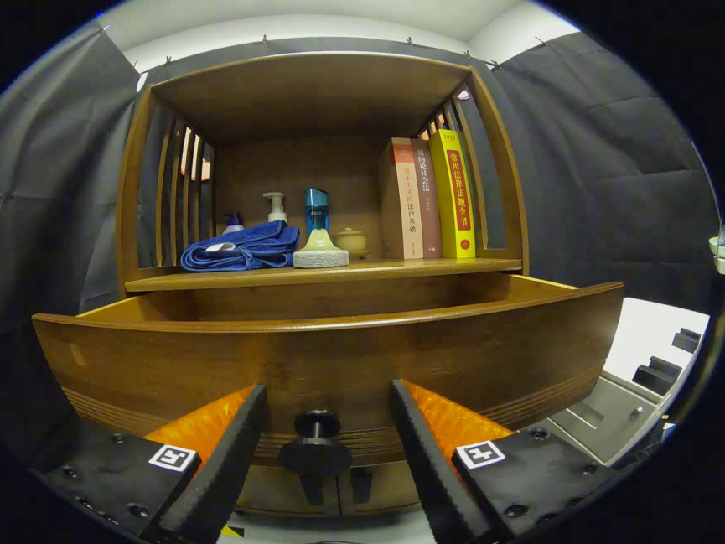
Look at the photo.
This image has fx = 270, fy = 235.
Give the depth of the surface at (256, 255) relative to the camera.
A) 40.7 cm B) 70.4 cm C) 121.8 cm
A) 40.7 cm
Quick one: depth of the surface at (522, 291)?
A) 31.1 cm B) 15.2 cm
A) 31.1 cm
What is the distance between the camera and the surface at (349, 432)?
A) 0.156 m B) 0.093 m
A) 0.156 m
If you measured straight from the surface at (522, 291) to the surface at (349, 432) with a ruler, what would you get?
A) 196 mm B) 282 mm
B) 282 mm
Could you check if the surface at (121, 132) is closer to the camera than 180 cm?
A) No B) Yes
B) Yes
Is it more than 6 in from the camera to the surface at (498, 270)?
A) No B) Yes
B) Yes
